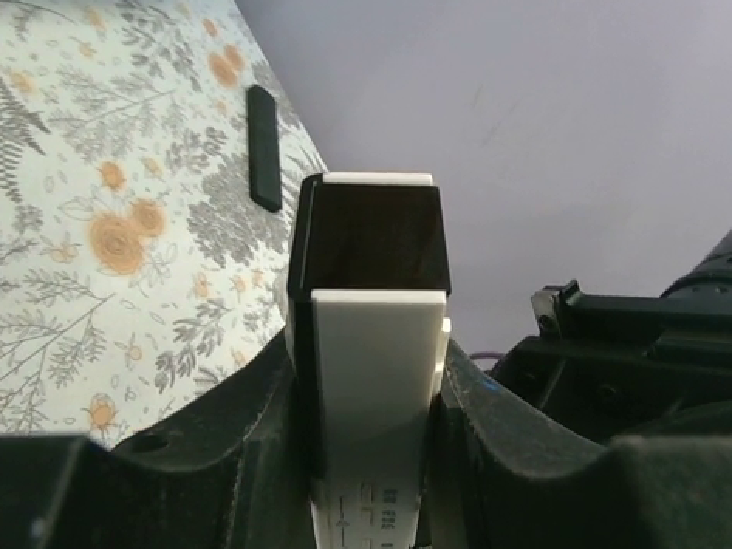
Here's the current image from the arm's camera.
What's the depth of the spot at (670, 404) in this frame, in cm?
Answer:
It's about 17.1 centimetres away.
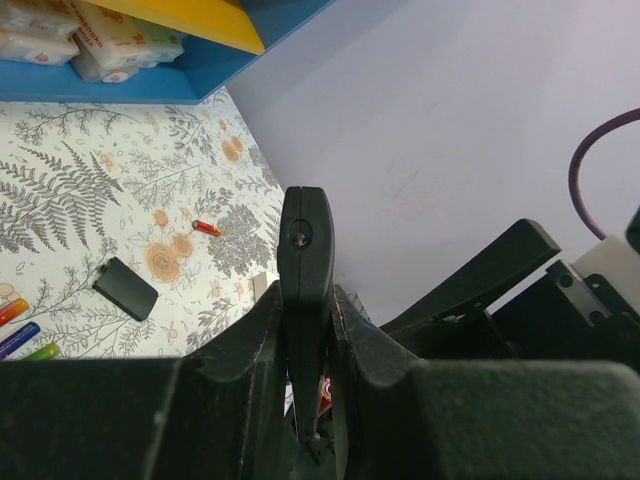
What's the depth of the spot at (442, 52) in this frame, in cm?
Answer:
It's about 65.1 centimetres away.
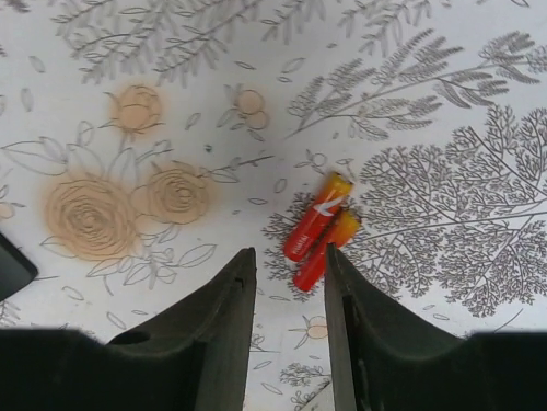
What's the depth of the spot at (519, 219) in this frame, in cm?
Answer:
It's about 19.0 centimetres away.
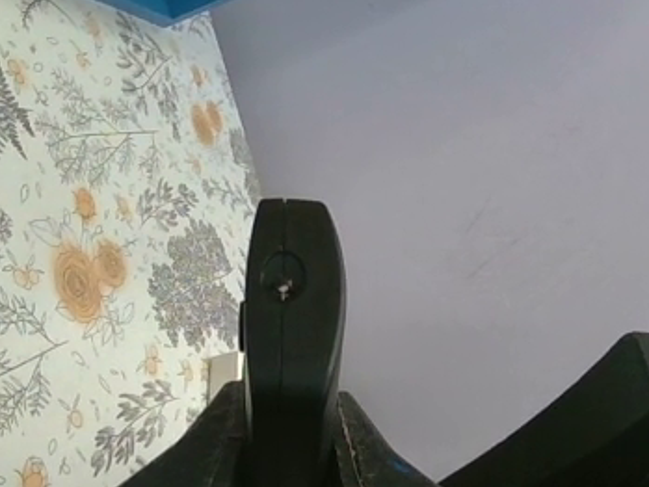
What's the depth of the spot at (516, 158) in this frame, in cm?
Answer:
It's about 74.7 centimetres away.
